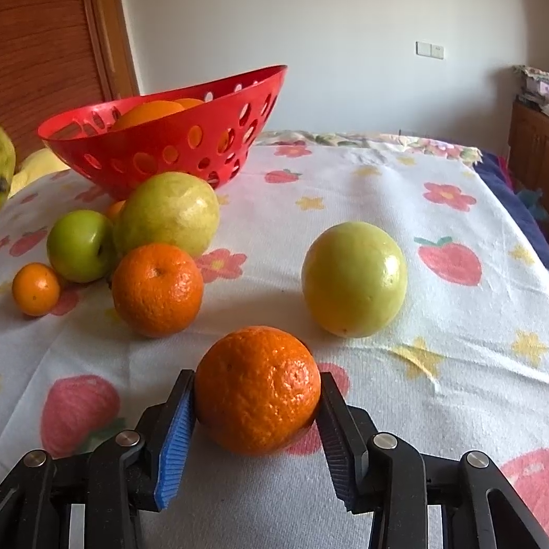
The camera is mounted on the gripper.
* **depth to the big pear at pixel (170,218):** 16.4cm.
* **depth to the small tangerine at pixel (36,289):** 16.6cm.
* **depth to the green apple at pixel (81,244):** 17.3cm.
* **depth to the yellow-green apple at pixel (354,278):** 12.1cm.
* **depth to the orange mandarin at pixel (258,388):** 9.2cm.
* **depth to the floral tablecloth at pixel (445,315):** 14.9cm.
